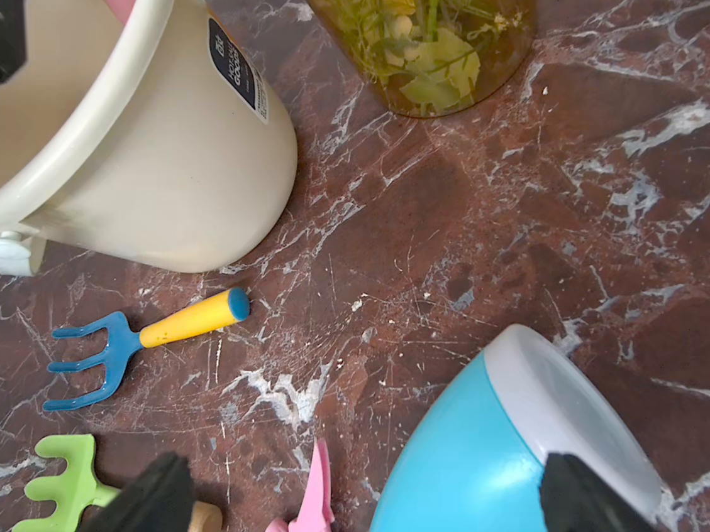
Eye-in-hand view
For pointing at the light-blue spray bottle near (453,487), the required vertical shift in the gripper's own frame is down.
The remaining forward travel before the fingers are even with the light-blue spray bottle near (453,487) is 5.3 cm.
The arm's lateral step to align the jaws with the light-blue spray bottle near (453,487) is 3.7 cm to the right.
